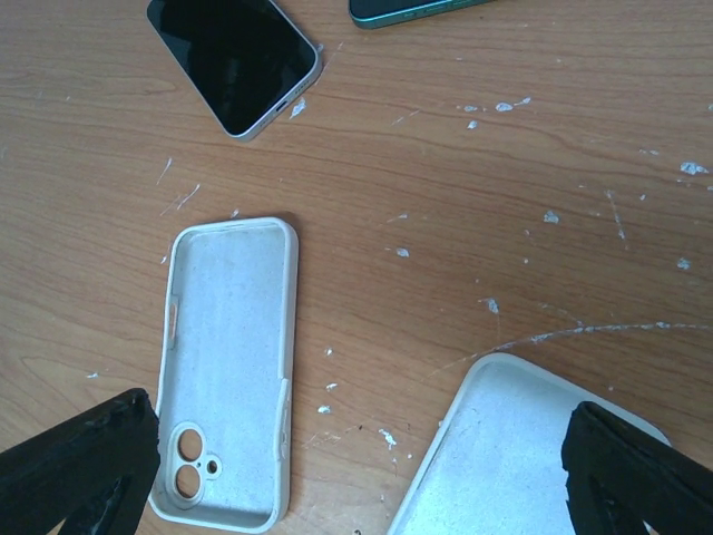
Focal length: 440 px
Prompt: Depth estimate for point [199, 397], please. Answer in a sentence.
Response: That's 23 cm.

Prompt: Report the depth value at point [347, 480]. Tell me briefly.
Response: 20 cm.

Prompt: What distance is point [107, 512] from the camera at? Tell me briefly.
Response: Approximately 8 cm.

Prompt: How far off is point [242, 33] from whoever took this picture? Tell me briefly.
Response: Roughly 27 cm from the viewpoint.

Prompt: what is distance between point [199, 397] and point [134, 64]
Answer in a sentence.
Response: It's about 24 cm.

